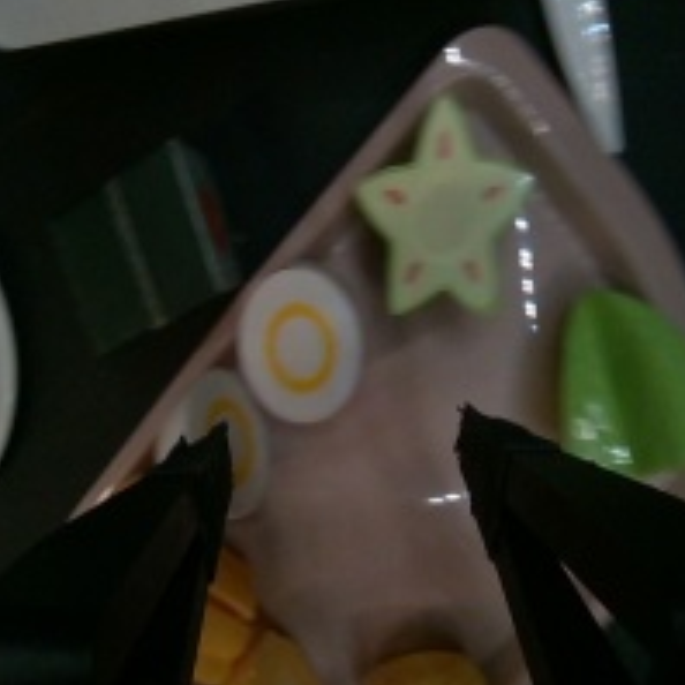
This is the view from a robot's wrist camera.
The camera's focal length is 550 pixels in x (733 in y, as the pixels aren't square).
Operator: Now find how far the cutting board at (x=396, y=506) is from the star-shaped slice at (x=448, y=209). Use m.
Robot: Approx. 0.085 m
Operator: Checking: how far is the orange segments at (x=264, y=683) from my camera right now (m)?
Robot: Approx. 0.188 m
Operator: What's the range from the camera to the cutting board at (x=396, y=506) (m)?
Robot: Approx. 0.202 m
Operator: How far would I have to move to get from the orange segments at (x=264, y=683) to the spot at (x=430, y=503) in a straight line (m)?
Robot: Approx. 0.077 m
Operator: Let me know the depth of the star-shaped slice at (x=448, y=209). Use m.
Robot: Approx. 0.164 m
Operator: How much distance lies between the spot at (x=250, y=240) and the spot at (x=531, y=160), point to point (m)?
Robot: Approx. 0.099 m
